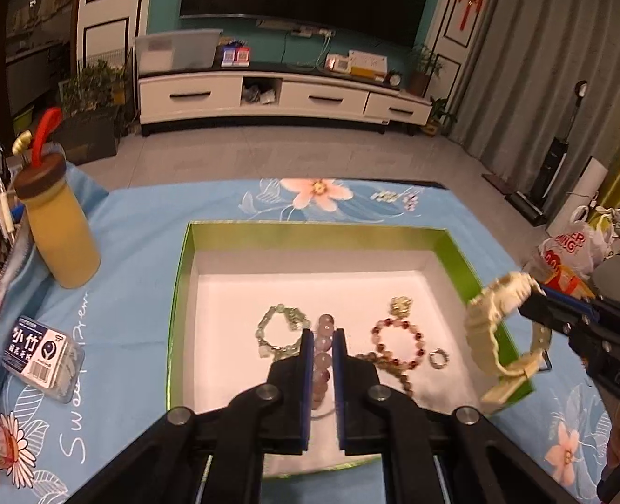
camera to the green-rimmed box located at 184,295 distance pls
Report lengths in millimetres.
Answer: 207 mm from the camera.
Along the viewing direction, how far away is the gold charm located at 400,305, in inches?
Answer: The depth is 11.5 in.
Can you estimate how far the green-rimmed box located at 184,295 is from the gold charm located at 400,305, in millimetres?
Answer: My estimate is 214 mm.
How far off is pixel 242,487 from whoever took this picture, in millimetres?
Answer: The depth is 39 mm.
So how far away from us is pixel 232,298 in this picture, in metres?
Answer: It's about 0.271 m away.
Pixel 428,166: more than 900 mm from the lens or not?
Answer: yes
